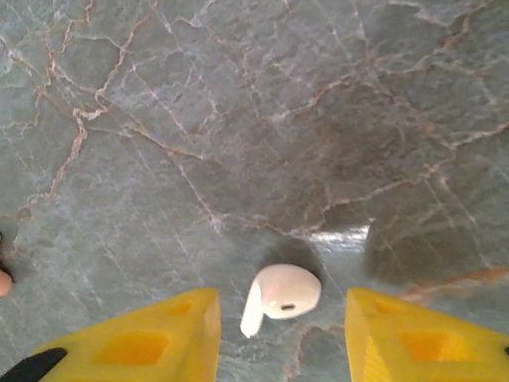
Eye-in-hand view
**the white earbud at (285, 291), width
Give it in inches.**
0.6 in.

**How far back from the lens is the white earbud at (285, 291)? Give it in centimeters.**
10.4 cm.

